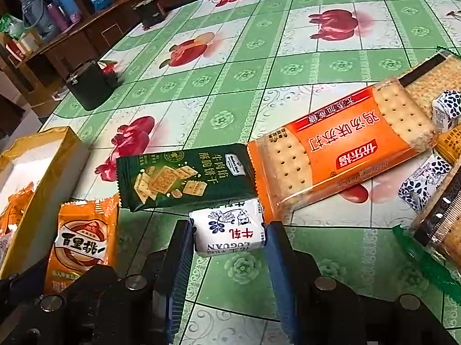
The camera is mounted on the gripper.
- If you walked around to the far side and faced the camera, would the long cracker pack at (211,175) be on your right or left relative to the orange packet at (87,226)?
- left
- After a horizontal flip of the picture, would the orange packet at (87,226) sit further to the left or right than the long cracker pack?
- right
